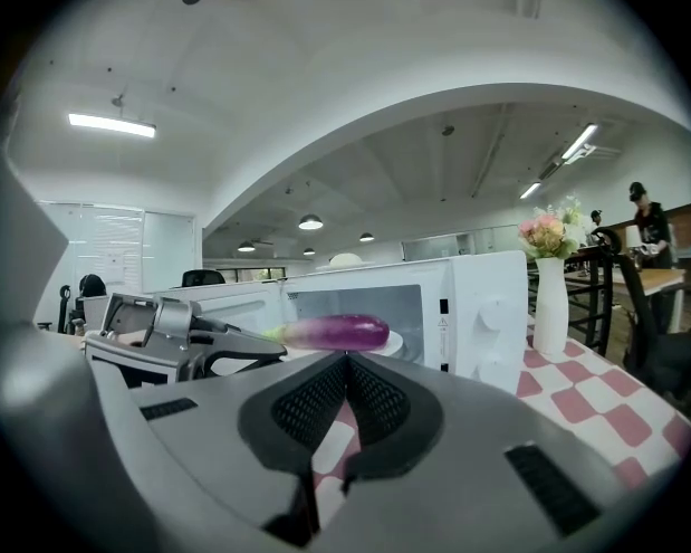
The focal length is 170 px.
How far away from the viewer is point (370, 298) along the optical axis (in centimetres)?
55.6

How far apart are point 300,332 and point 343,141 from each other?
1593mm

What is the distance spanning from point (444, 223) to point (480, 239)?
105.7cm

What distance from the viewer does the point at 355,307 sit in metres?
0.584

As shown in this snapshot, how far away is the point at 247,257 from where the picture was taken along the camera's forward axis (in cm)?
480.1

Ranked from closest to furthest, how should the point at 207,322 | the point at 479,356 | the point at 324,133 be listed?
the point at 207,322 → the point at 479,356 → the point at 324,133

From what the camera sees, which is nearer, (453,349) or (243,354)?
(243,354)

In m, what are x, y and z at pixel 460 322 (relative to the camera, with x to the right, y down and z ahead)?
(0.146, 0.059, 0.187)

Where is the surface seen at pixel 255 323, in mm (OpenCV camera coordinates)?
(-181, 94, 311)

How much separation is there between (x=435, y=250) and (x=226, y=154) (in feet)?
16.935

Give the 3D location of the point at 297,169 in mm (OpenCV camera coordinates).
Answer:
(-499, -1098, 1524)

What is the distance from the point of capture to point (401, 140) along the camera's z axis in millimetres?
2076

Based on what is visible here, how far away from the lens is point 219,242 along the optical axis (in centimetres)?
412.3

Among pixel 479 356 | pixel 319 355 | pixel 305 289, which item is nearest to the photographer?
pixel 319 355

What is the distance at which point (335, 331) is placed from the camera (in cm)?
18.1

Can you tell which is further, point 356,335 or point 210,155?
point 210,155

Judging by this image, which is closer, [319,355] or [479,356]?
[319,355]

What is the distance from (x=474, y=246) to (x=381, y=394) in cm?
509.8

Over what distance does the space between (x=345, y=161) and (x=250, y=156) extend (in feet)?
5.166

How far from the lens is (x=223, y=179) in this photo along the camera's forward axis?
212.2cm

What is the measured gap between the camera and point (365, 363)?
0.090 meters

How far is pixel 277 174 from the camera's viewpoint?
1574 mm

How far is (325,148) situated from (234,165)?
5.382ft
